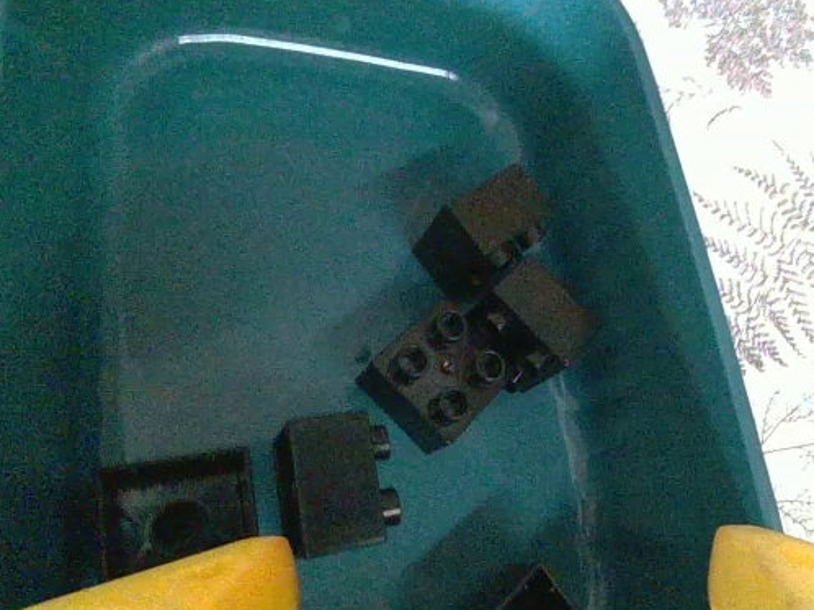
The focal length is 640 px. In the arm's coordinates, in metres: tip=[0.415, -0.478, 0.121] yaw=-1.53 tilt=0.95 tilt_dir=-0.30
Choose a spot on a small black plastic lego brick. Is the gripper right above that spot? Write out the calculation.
Small black plastic lego brick: pixel (170, 509)
Where the gripper would land: (359, 588)
Gap right in the image ≈ -0.048 m
Gap up in the image ≈ 0.015 m
Image right, in the arm's axes = (cos(yaw), sin(yaw)) = (cos(-1.53), sin(-1.53)) = (0.041, -0.999)
Image up, in the arm's axes = (-sin(yaw), cos(yaw)) = (0.999, 0.041)
Move = gap right × image right + gap up × image up = -0.048 × (0.041, -0.999) + 0.015 × (0.999, 0.041) = (0.013, 0.049) m
New position = tip + move = (0.415, -0.478) + (0.013, 0.049) = (0.428, -0.429) m
Length of the move = √(0.013² + 0.049²) = 0.051 m
Lined up (within 0.02 m)? 0.051 ≥ 0.02, so no
